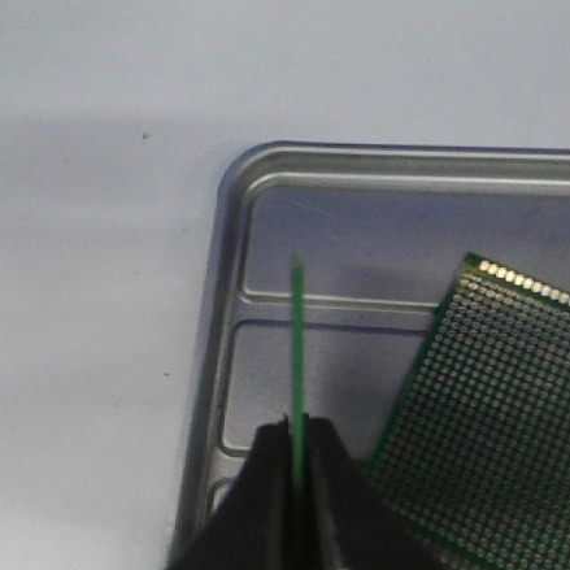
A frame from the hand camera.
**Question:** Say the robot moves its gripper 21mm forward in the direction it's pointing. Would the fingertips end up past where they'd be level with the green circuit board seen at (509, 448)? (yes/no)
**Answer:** no

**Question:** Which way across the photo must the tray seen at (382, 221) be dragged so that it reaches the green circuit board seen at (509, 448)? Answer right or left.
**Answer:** right

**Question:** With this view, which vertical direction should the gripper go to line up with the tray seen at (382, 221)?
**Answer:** up

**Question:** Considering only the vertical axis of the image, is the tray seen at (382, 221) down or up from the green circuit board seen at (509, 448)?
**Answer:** up

